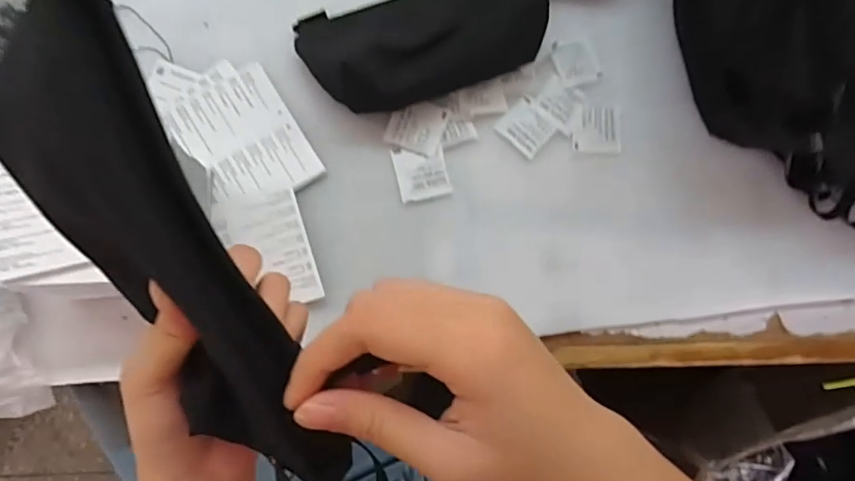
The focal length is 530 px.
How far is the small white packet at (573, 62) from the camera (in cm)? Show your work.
Edge pixels: (551, 61), (598, 61)
Actual size ≈ 3.8 cm
Size in the image = 598 - 551 = 47 px
Depth = focal length · actual size / size in the image = 530 · 3.8 / 47 = 42.9 cm
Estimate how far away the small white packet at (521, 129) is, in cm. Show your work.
Edge pixels: (506, 112), (545, 145)
Actual size ≈ 4.1 cm
Size in the image = √((545 - 506)² + (145 - 112)²) = 51 px
Depth = focal length · actual size / size in the image = 530 · 4.1 / 51 = 42.6 cm
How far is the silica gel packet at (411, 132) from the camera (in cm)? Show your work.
Edge pixels: (389, 118), (442, 135)
Actual size ≈ 4.3 cm
Size in the image = √((442 - 389)² + (135 - 118)²) = 56 px
Depth = focal length · actual size / size in the image = 530 · 4.3 / 56 = 40.7 cm
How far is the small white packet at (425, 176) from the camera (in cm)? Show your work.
Edge pixels: (404, 150), (416, 202)
Actual size ≈ 4.1 cm
Size in the image = √((416 - 404)² + (202 - 150)²) = 53 px
Depth = focal length · actual size / size in the image = 530 · 4.1 / 53 = 41.0 cm
